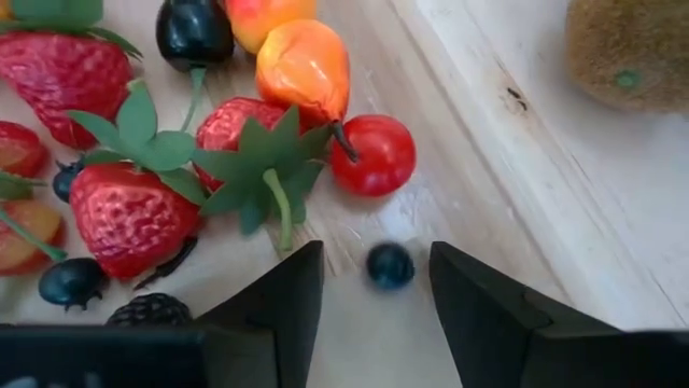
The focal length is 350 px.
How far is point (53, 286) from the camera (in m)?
0.095
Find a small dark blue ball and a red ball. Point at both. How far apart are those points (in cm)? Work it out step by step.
Small dark blue ball: pixel (390, 264), depth ≈ 10.6 cm
Red ball: pixel (371, 153), depth ≈ 10.0 cm
Offset in the image plane ≈ 3.3 cm
Depth offset = 10.6 - 10.0 = 0.6 cm
Total distance = √(offset in the image plane² + depth offset²) = √(3.3² + 0.6²) = 3.4 cm
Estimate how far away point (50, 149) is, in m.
0.114
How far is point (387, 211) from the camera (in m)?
0.117
